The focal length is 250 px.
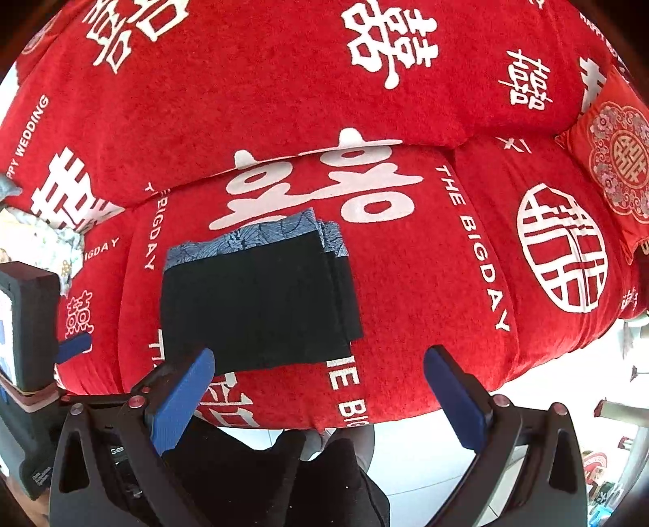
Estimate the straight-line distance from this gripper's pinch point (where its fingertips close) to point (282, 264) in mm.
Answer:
219

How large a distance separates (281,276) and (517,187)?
53.0 cm

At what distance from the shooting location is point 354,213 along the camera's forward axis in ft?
1.39

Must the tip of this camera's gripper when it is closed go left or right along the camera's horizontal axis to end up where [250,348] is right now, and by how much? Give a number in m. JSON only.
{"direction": "left", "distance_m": 0.091}

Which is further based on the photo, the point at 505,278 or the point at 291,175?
the point at 291,175

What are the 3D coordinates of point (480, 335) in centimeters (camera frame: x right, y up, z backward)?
(26.9, -9.9, -34.5)

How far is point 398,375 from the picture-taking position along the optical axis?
1.150 feet

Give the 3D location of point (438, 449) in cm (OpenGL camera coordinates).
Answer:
(47.8, -69.5, -74.1)

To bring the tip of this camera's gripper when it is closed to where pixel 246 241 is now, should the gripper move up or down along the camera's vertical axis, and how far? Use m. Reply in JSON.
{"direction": "up", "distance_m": 0.088}

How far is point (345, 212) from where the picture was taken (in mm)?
427

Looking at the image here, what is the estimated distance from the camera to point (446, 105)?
0.38 meters

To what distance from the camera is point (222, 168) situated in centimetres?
46.6

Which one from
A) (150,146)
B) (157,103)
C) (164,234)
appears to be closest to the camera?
(157,103)

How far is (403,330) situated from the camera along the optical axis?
1.181ft

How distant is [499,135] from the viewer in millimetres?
436

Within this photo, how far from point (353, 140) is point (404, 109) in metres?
0.13

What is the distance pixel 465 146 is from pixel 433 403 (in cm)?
54.7

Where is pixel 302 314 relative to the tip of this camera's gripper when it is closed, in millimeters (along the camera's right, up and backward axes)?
(-22, -12, -181)

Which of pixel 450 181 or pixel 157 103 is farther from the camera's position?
pixel 450 181

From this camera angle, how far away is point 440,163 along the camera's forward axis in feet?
1.51

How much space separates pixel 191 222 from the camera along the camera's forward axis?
484 millimetres

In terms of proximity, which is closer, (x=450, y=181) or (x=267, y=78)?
(x=267, y=78)

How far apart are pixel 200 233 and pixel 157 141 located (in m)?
0.23

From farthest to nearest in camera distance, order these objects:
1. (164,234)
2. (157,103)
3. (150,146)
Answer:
1. (164,234)
2. (150,146)
3. (157,103)

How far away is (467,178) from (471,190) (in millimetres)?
33

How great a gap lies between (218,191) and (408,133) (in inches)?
16.61

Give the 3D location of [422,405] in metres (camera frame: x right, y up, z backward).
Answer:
(0.172, -0.217, -0.352)
